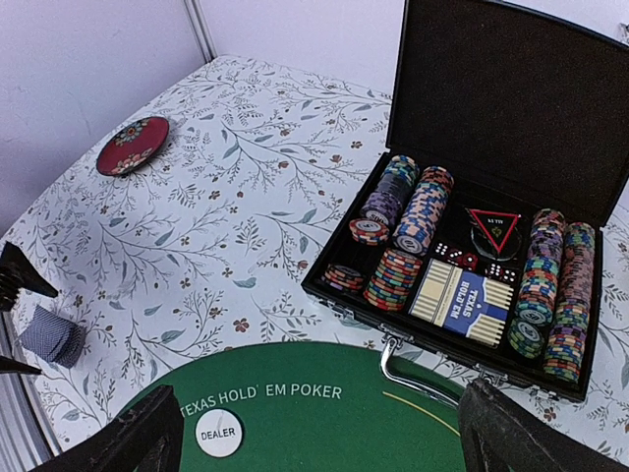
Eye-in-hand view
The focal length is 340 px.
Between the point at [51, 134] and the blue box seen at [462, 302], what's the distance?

0.814 m

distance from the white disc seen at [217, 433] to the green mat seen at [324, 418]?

0.102 m

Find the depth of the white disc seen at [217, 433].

0.267 m

